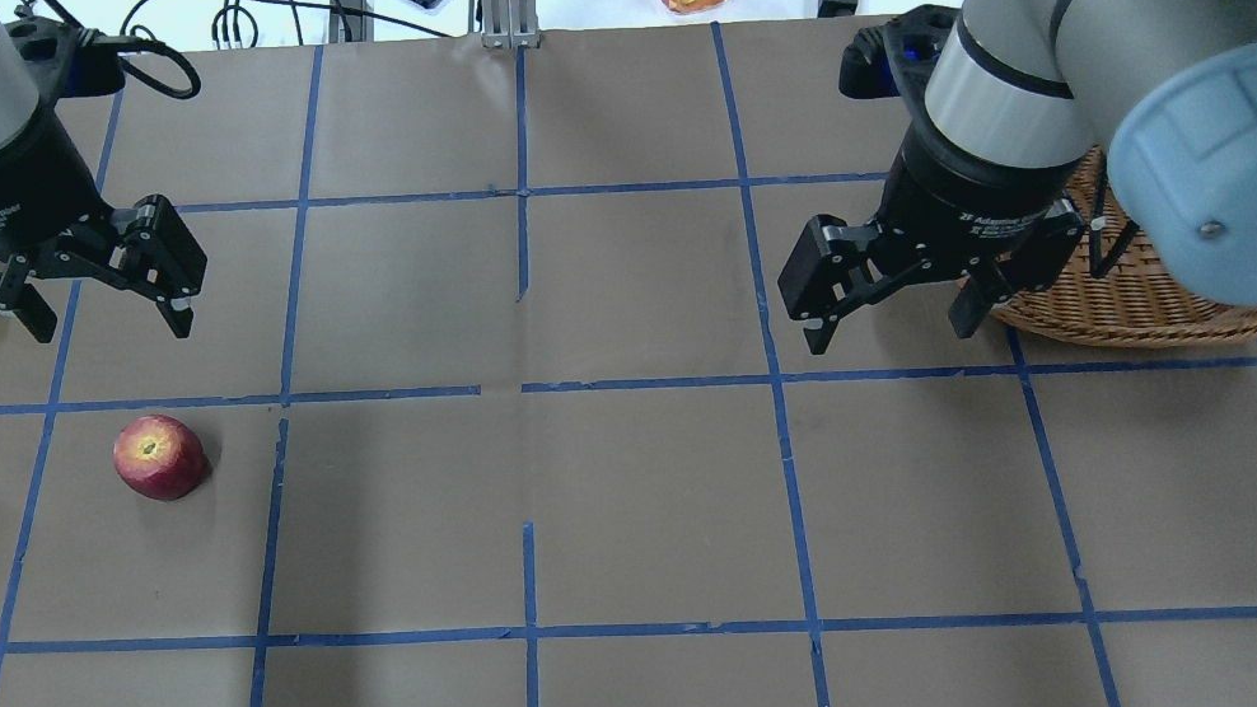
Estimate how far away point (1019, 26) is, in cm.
33.7
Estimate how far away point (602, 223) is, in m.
0.956
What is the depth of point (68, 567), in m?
0.833
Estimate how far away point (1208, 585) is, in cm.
77.3
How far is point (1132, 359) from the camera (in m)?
0.862
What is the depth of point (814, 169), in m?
0.979
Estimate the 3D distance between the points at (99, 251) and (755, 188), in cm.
69.6
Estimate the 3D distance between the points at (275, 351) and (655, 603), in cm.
45.4
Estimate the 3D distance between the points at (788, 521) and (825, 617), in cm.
8.9
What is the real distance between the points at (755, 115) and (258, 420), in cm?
64.3
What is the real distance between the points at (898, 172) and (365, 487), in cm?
56.3
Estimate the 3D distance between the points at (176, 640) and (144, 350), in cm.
30.9
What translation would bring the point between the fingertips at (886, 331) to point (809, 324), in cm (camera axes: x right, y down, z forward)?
-5.6, -0.2, -2.6
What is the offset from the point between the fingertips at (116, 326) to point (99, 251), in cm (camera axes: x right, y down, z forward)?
2.5, -3.6, -7.8
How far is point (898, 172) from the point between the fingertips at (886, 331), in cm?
14.2
